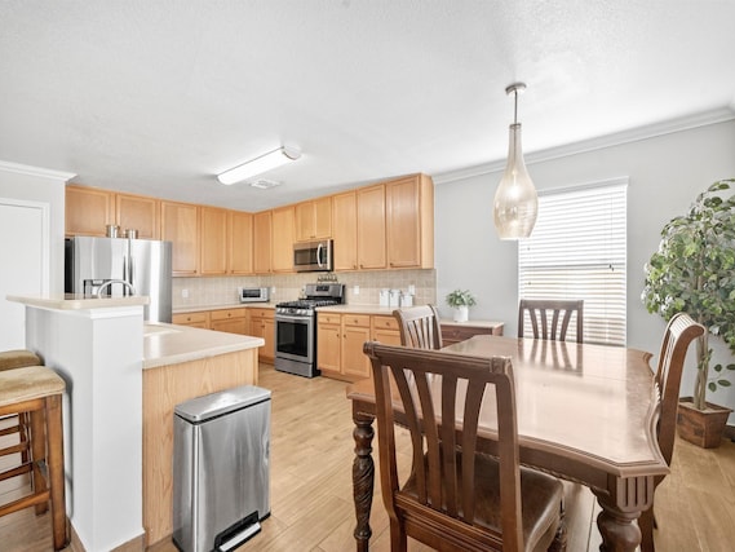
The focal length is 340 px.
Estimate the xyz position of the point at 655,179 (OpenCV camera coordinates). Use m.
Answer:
(2.38, -0.80, 2.70)

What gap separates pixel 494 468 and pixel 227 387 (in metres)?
1.36

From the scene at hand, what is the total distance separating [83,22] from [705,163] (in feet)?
13.2

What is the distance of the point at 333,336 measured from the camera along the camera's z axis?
167 inches

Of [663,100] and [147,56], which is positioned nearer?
[147,56]

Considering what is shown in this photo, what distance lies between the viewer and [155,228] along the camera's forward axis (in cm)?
469

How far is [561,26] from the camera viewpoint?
1557mm

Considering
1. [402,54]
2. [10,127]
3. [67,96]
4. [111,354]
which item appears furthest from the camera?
[10,127]

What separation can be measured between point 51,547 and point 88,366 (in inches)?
36.5

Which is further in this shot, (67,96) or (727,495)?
(67,96)

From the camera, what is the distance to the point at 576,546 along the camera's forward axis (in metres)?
1.52

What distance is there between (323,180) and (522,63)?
2574mm

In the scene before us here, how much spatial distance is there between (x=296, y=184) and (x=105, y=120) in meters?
1.93

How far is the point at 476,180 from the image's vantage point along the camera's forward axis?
12.2ft

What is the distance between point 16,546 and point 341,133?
3.00m

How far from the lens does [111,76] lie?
6.51 ft

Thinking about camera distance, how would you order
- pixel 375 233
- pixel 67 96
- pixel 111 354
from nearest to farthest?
pixel 111 354 < pixel 67 96 < pixel 375 233

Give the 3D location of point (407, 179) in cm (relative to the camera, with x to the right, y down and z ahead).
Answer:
(47, -112, 391)

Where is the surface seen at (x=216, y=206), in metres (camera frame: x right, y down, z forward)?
(-2.32, -1.08, 5.31)

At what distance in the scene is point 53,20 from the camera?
157 cm

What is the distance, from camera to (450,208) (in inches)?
154

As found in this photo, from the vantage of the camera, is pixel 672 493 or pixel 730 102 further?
pixel 730 102

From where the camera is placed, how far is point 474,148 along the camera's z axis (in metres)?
3.05
